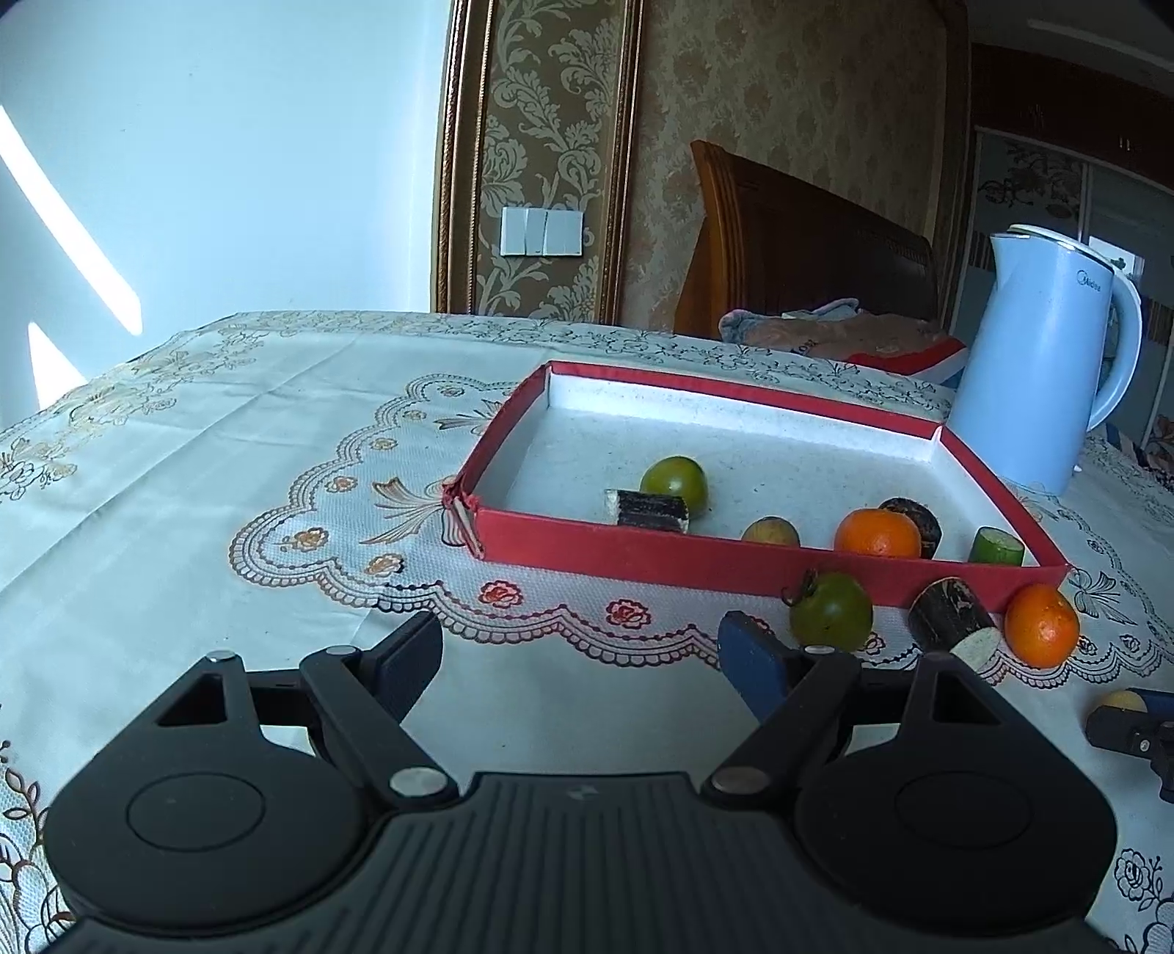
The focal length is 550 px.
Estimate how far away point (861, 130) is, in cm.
148.8
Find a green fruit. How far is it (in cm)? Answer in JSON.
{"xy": [674, 475], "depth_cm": 26.7}
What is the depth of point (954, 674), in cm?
7.5
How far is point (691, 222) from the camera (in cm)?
120.7
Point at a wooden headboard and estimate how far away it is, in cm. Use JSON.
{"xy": [780, 243], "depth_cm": 127.3}
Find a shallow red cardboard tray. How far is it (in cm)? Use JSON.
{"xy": [690, 561], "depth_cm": 22.1}
